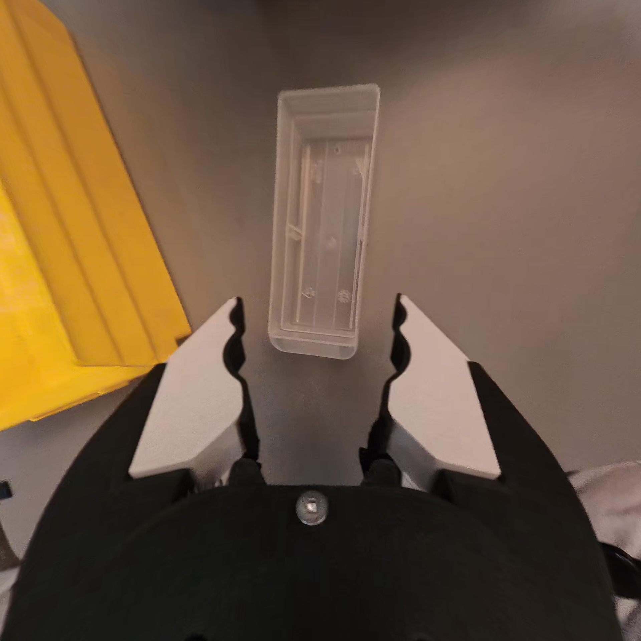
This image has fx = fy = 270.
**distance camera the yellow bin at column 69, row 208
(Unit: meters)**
~0.156 m

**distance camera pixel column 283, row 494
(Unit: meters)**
~0.052 m

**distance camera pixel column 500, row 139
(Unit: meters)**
~0.164 m

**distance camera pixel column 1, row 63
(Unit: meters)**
~0.149 m

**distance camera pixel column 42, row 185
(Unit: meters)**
~0.146 m

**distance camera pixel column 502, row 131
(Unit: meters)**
~0.164 m

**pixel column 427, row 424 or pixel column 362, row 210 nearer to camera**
Pixel column 427, row 424

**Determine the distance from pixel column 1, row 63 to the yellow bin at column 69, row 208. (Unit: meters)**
~0.083 m

